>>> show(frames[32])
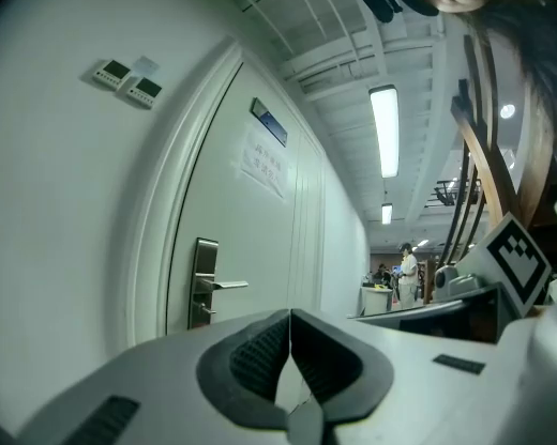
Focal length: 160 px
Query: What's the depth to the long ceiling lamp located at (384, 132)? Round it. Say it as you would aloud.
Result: One hundred seventeen centimetres
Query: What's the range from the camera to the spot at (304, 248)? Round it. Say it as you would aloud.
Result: Ninety-six centimetres
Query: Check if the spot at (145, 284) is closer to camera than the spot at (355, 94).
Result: Yes
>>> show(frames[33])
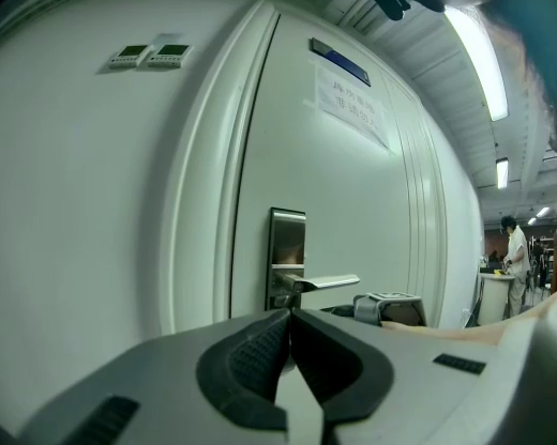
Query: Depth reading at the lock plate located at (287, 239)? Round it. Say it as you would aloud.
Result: Twenty-nine centimetres
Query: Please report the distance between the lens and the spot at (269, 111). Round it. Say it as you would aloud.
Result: Thirty-two centimetres
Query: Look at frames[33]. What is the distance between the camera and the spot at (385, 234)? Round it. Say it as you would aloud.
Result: Forty-one centimetres
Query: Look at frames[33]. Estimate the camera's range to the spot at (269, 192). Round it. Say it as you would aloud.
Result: Thirty centimetres
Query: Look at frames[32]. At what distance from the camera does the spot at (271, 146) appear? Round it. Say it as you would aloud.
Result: Seventy-seven centimetres
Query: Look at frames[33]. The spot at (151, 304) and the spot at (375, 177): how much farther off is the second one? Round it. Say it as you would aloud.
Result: Twenty-one centimetres
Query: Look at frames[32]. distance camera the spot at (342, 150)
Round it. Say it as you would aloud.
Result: One hundred ninety-six centimetres
